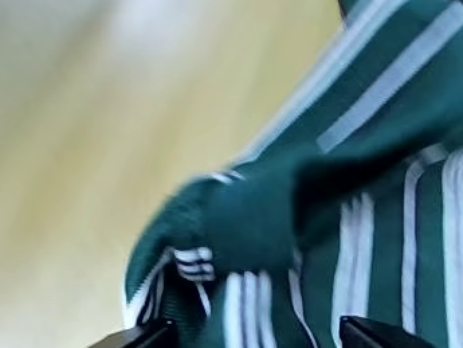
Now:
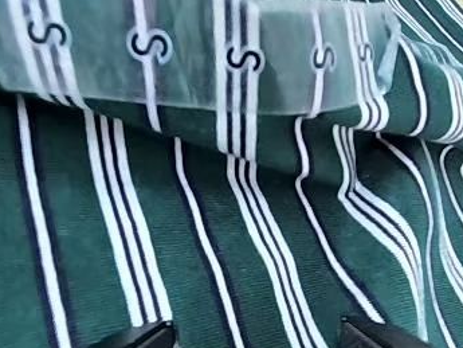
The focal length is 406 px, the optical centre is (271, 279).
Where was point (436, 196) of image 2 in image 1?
out of view
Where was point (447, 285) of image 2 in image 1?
out of view
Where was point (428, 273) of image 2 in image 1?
out of view
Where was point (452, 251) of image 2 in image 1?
out of view
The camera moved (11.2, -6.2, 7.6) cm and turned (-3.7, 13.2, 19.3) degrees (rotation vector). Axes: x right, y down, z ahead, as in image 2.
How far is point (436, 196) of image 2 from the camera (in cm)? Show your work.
Same point in image 1: out of view, so can't triangulate
Depth by eye ≈ 13.7 cm
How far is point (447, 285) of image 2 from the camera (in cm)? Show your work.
Same point in image 1: out of view, so can't triangulate
Depth by eye ≈ 14.2 cm
